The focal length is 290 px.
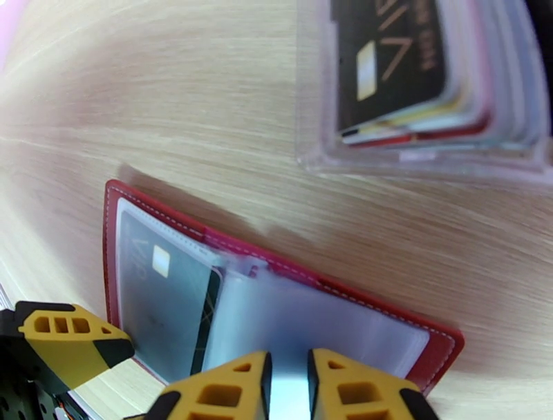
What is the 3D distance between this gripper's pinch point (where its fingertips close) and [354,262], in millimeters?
40

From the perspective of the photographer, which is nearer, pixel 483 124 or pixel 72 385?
pixel 483 124

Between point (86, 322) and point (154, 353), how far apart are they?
42 mm

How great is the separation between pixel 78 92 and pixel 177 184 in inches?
4.22

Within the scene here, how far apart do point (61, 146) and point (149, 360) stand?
0.143 metres

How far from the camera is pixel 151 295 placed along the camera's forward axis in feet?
0.364

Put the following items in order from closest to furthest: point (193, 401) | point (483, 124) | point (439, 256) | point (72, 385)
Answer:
point (483, 124) < point (193, 401) < point (439, 256) < point (72, 385)

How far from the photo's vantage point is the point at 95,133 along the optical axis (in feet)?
0.408

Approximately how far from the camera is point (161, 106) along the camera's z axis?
0.349 feet

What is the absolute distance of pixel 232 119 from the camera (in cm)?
9.7

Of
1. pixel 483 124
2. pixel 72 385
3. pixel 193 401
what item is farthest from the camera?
pixel 72 385

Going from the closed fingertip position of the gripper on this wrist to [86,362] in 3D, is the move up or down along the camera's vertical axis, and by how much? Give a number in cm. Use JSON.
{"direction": "down", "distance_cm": 2.9}

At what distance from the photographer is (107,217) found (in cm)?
11.9

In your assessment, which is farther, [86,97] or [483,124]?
[86,97]

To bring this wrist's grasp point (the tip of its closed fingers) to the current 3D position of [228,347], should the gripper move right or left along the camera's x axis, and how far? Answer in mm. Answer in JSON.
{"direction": "left", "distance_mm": 24}

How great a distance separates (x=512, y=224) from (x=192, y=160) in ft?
0.378

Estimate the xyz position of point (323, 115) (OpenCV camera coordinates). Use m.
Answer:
(0.012, -0.031, 0.086)

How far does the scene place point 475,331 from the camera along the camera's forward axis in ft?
0.258

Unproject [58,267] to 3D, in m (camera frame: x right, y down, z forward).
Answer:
(-0.172, 0.038, 0.163)

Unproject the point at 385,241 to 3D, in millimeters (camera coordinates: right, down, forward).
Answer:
(31, 8, 86)

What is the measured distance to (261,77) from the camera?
0.091 m

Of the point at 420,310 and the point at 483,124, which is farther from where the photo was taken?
the point at 420,310

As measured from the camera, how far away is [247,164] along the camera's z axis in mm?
97

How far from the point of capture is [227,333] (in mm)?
98

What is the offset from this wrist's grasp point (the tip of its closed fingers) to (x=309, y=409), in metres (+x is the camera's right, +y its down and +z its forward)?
(0.007, 0.029, 0.007)

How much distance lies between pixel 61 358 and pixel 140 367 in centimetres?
5.6
